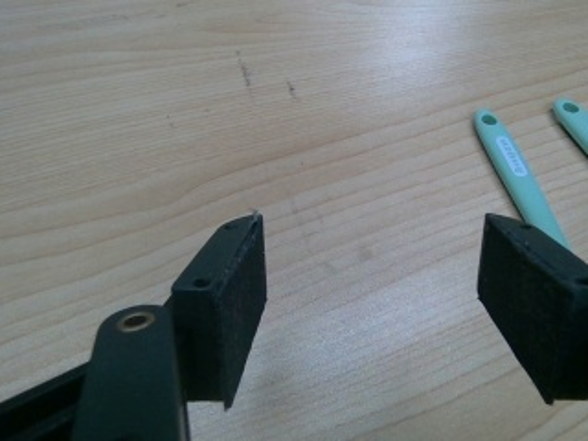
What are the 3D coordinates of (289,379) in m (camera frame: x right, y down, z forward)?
(-0.001, 0.056, 0.141)

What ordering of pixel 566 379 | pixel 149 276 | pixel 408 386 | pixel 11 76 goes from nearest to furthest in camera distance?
pixel 566 379, pixel 408 386, pixel 149 276, pixel 11 76

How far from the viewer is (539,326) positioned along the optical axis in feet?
0.239

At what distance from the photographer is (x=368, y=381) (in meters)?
0.139

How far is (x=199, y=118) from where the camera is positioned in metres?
0.205

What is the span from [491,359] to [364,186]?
3.46 inches

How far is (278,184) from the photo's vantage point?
0.183 meters

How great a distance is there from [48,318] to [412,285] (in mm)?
138

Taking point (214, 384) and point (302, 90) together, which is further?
point (302, 90)

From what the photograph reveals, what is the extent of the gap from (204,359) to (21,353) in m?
0.114

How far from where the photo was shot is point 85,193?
0.606 ft

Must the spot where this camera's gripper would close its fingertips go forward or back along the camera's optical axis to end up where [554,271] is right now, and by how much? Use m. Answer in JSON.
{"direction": "back", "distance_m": 0.042}

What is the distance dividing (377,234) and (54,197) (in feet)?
0.465

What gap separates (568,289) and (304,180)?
0.130 m

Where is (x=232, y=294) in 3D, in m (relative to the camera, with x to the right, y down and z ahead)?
(-0.012, 0.014, 0.078)

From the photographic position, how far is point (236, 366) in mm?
80

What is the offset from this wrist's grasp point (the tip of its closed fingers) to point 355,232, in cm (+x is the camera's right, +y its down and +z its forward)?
(0.6, -0.2, 5.7)

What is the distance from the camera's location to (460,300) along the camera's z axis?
15.2cm

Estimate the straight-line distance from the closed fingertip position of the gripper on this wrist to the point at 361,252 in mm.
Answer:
53

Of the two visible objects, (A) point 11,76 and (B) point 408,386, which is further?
(A) point 11,76

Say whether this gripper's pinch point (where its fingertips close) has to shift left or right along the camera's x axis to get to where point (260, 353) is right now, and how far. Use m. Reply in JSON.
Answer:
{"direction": "left", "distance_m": 0.033}

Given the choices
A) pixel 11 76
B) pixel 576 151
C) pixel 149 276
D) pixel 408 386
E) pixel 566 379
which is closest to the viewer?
pixel 566 379

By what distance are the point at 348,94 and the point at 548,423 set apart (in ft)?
0.559

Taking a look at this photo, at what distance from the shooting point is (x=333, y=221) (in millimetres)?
172

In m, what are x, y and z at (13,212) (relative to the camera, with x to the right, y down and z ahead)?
(-0.118, -0.004, 0.181)

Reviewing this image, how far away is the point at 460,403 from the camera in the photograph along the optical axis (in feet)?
0.437

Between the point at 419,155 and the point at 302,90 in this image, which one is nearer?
the point at 419,155
